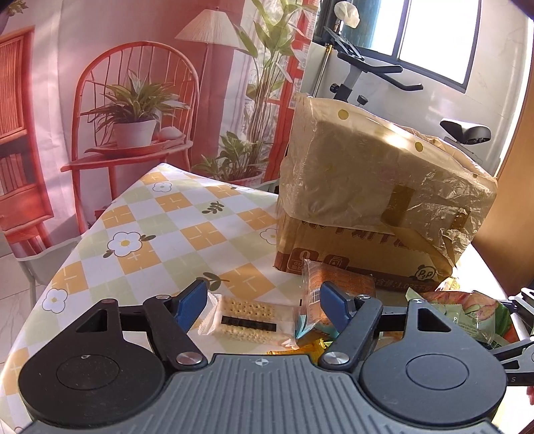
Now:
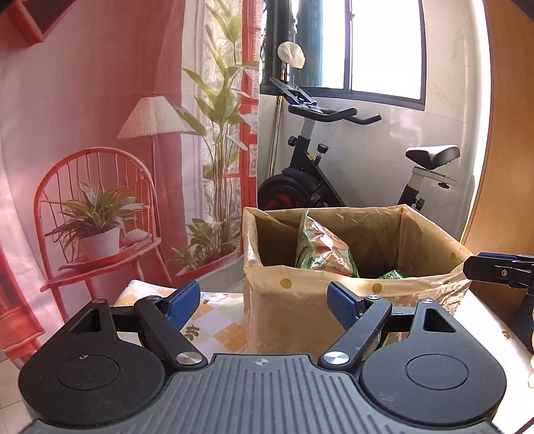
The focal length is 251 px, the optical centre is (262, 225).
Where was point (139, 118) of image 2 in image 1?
[199, 25]
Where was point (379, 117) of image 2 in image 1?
[421, 87]
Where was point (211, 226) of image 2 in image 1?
[242, 143]
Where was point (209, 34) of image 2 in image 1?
out of view
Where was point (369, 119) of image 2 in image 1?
[411, 86]
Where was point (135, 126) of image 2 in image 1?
[194, 31]
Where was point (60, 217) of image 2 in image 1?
[101, 98]
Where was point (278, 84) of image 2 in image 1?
[331, 33]
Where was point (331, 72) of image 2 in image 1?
[382, 39]
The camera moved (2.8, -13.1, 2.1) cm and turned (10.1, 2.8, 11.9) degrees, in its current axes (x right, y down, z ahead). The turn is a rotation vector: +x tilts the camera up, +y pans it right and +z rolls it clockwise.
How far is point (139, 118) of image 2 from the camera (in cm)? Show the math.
Same point in image 1: (199, 25)
Lens distortion: too large to triangulate
Estimated depth ≈ 61.4 cm
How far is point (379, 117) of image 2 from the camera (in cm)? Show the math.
Same point in image 1: (421, 87)
Lens distortion: too large to triangulate
Estimated depth ≈ 104.2 cm
